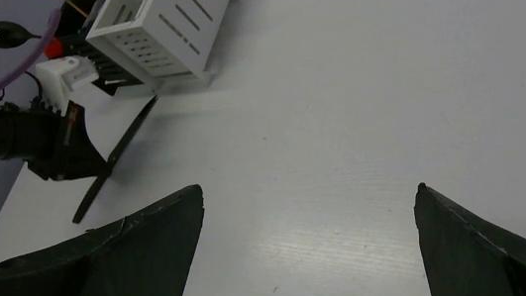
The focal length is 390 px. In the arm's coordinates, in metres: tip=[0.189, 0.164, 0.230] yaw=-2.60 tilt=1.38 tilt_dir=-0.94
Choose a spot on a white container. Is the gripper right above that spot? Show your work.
White container: pixel (157, 31)
Spot straight below the gripper: (425, 285)
Gap right in the image ≈ -0.271 m
Gap up in the image ≈ 0.300 m
Image right, in the arm's axes = (cos(yaw), sin(yaw)) = (cos(-2.60), sin(-2.60)) = (-0.857, -0.516)
Image up, in the arm's axes = (-sin(yaw), cos(yaw)) = (0.516, -0.857)
Move = gap right × image right + gap up × image up = -0.271 × (-0.857, -0.516) + 0.300 × (0.516, -0.857) = (0.387, -0.117) m
New position = tip + move = (0.189, 0.164) + (0.387, -0.117) = (0.576, 0.047) m
Distance to move = √(0.387² + (-0.117)²) = 0.404 m
Lined up (within 0.02 m)? 0.404 ≥ 0.02, so no
